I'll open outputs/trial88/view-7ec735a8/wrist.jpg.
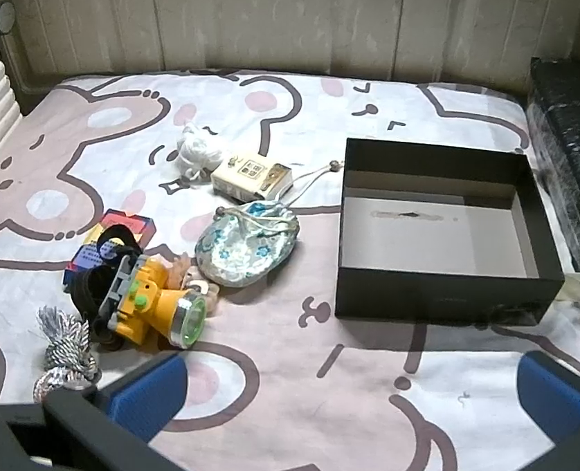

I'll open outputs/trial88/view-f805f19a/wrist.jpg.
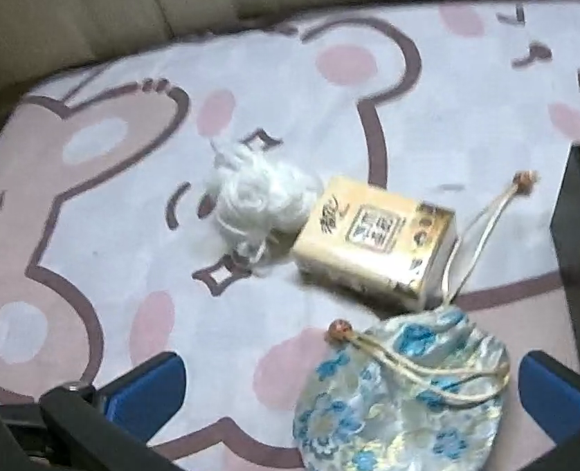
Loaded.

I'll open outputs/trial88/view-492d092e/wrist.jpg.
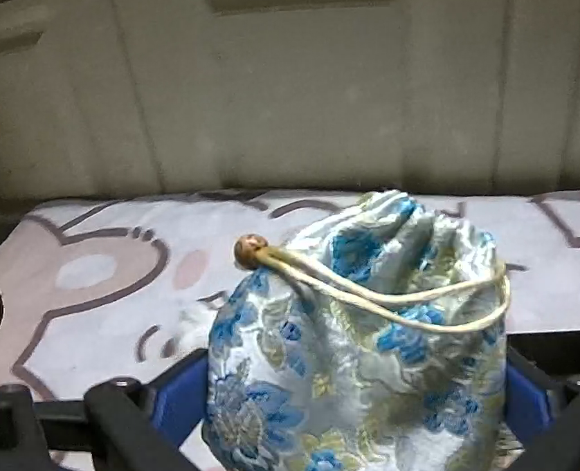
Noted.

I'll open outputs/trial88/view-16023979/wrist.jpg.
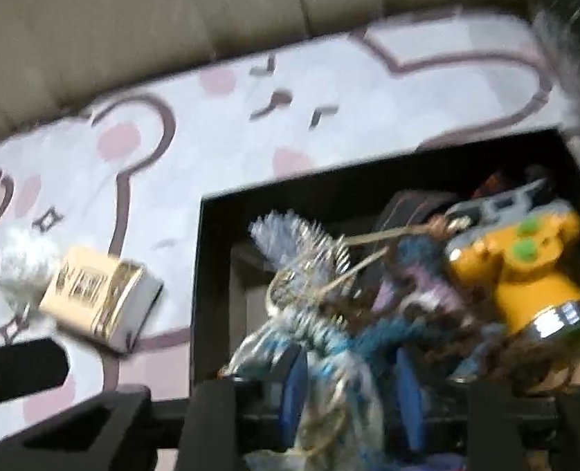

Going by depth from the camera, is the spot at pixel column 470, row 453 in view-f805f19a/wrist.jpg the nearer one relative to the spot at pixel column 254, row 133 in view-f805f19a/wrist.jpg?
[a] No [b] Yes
[b] Yes
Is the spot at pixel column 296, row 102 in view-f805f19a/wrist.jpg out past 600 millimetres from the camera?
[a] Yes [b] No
[b] No
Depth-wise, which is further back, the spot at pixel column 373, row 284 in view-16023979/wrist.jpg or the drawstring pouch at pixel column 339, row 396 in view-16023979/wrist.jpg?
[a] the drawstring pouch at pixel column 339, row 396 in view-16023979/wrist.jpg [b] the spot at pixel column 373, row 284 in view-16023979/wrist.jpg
[b] the spot at pixel column 373, row 284 in view-16023979/wrist.jpg
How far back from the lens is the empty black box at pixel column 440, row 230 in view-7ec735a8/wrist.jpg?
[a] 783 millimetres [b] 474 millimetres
[b] 474 millimetres
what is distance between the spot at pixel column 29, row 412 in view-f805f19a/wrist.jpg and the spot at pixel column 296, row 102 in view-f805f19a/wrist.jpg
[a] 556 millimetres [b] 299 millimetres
[b] 299 millimetres
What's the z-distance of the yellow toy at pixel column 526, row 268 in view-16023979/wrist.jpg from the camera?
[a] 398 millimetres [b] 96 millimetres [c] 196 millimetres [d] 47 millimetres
[c] 196 millimetres
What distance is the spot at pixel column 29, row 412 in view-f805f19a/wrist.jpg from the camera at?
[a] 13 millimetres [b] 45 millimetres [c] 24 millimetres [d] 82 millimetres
[d] 82 millimetres
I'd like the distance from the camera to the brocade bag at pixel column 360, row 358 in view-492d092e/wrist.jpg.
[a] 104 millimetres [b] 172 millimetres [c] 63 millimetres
[a] 104 millimetres
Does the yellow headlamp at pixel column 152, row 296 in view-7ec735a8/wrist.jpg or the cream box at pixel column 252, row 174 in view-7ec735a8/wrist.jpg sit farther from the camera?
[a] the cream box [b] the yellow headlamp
[a] the cream box
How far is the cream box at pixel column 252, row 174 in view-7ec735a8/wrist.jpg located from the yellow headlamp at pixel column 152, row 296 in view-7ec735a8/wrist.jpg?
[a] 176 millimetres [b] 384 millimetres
[a] 176 millimetres
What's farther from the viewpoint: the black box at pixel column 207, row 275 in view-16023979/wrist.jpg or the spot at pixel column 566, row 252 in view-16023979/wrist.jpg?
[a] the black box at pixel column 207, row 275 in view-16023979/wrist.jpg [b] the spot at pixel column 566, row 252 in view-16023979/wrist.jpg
[a] the black box at pixel column 207, row 275 in view-16023979/wrist.jpg
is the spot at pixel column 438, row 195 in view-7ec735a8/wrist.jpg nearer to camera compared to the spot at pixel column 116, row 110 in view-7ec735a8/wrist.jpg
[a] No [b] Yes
[b] Yes
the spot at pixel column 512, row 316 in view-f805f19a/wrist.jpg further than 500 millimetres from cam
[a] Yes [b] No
[b] No
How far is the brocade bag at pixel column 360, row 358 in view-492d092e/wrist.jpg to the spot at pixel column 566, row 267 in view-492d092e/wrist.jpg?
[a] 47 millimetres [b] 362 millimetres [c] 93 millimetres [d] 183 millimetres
[b] 362 millimetres
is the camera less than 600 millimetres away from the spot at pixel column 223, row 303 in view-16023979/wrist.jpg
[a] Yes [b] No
[a] Yes
